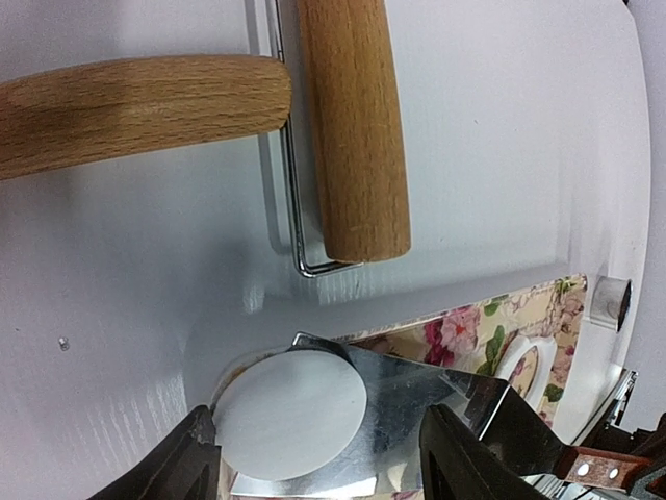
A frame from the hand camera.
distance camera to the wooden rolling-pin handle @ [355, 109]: 9.9 cm.
